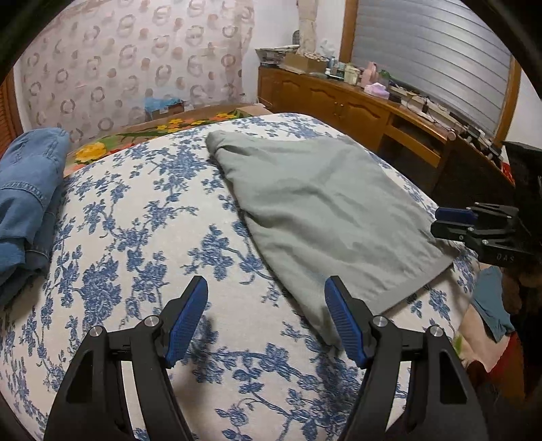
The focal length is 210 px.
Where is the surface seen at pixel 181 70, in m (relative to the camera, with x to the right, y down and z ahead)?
(-0.776, -1.437, 1.389)

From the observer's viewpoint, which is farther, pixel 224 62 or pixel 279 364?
pixel 224 62

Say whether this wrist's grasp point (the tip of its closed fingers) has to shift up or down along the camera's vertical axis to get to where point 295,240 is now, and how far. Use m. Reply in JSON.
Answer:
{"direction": "up", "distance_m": 0.024}

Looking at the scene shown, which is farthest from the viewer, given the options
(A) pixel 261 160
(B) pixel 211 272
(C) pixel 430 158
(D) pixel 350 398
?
(C) pixel 430 158

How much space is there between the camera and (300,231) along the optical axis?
0.181 metres

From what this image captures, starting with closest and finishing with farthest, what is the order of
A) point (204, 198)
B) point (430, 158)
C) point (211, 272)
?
point (211, 272) < point (204, 198) < point (430, 158)

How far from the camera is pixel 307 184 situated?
217 millimetres

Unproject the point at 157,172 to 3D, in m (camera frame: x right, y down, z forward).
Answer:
(-0.146, -0.074, 0.248)

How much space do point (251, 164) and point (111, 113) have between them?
6.481 ft

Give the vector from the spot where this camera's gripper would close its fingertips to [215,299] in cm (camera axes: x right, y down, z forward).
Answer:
(-3.8, 1.7, 1.5)

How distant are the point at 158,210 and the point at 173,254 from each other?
6.4 centimetres

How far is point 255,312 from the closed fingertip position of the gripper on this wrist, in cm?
2.9

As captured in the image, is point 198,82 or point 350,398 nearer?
point 350,398

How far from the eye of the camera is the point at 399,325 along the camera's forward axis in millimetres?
136

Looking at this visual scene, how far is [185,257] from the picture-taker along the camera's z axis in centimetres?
16.8

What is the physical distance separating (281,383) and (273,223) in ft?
0.428

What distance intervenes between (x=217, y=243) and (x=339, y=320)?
0.123 meters

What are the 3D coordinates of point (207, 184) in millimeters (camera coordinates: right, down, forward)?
(-68, -50, 234)

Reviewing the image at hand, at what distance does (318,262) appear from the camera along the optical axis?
163mm

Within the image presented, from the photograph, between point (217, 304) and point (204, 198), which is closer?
point (217, 304)

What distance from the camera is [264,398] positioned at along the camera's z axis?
101 mm

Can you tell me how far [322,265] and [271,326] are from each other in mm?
62

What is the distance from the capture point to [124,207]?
0.203 metres

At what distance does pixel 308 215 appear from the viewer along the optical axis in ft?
0.629

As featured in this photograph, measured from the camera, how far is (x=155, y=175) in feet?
0.798

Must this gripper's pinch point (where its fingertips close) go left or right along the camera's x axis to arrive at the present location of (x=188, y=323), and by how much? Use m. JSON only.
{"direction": "left", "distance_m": 0.035}

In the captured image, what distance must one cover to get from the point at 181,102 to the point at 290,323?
6.431 feet
